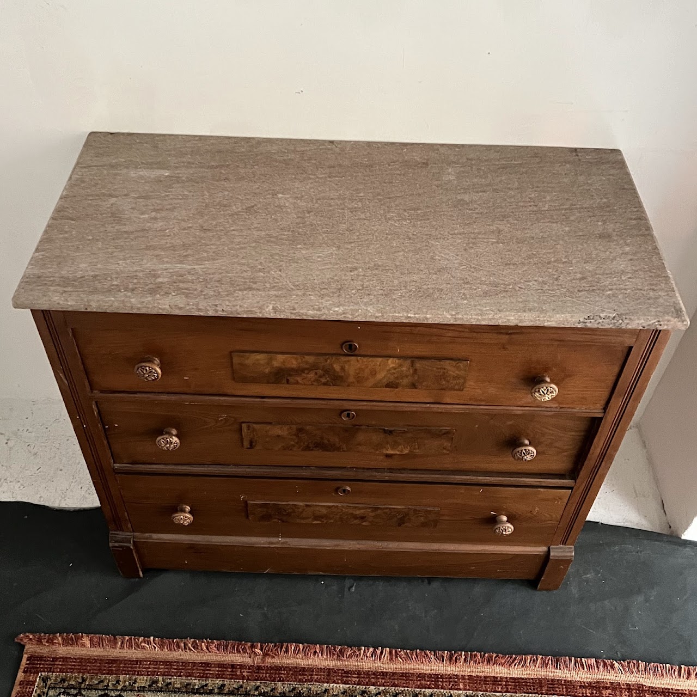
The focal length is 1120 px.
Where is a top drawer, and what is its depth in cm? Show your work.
Location: (350, 358)
Edges: (79, 350), (618, 366)
Size in the image = sqrt((618 - 79)^2 + (366 - 350)^2) = 539 px
Actual size: about 86.3 cm
Depth = focal length * actual size / size in the image = 1120 * 86.3 / 539 = 179.3 cm
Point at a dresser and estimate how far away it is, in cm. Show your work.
Location: (350, 348)
Edges: (42, 338), (657, 358)
Size in the image = sqrt((657 - 42)^2 + (358 - 338)^2) = 615 px
Actual size: about 102.5 cm
Depth = focal length * actual size / size in the image = 1120 * 102.5 / 615 = 186.7 cm
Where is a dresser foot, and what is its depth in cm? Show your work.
Location: (556, 567)
Edges: (544, 589), (567, 544)
Size in the image = sqrt((567 - 544)^2 + (589 - 544)^2) = 51 px
Actual size: about 9.9 cm
Depth = focal length * actual size / size in the image = 1120 * 9.9 / 51 = 217.4 cm
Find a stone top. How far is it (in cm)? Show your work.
Location: (350, 236)
Edges: (47, 226), (657, 250)
Size in the image = sqrt((657 - 47)^2 + (250 - 226)^2) = 610 px
Actual size: about 99.3 cm
Depth = focal length * actual size / size in the image = 1120 * 99.3 / 610 = 182.3 cm
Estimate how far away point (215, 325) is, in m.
1.748
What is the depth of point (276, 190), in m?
1.903
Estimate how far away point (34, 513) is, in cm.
237.5
